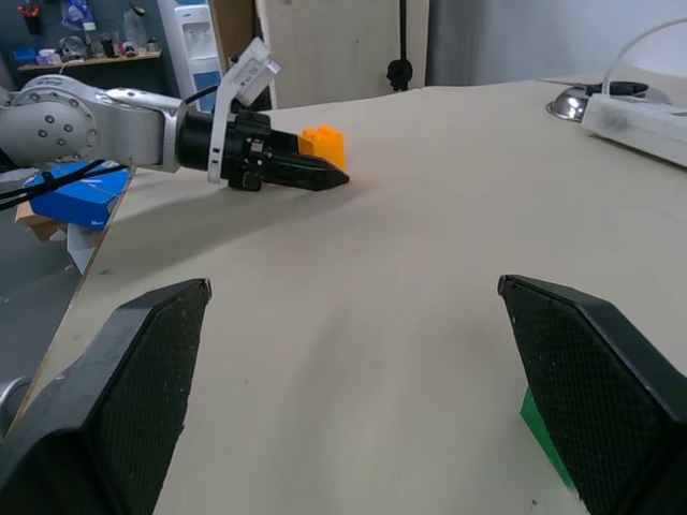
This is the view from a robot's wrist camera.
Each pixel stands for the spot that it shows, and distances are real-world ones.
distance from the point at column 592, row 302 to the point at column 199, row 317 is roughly 7.9 cm
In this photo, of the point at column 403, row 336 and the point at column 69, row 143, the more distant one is the point at column 69, row 143.
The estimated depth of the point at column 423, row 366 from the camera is 19.6 cm.
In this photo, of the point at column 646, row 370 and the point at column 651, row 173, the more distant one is the point at column 651, row 173.
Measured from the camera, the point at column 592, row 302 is 7.5 cm away.
